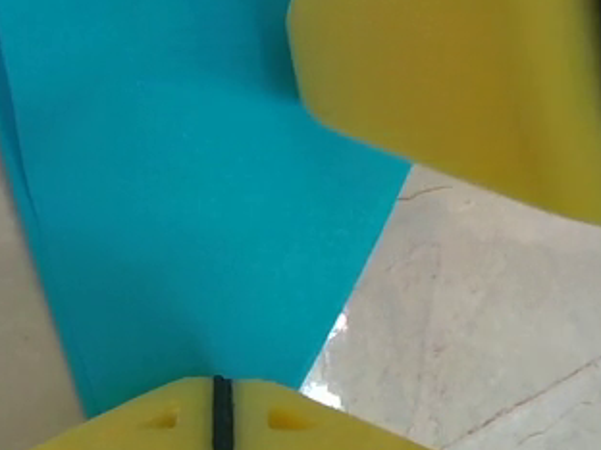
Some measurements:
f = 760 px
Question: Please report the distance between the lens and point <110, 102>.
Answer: Approx. 85 millimeters.

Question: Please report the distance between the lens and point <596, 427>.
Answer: Approx. 135 millimeters.

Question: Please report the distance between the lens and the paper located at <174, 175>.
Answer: Approx. 91 millimeters.

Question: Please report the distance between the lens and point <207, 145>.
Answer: Approx. 92 millimeters.

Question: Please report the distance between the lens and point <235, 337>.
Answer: Approx. 98 millimeters.

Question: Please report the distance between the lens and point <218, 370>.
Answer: Approx. 98 millimeters.

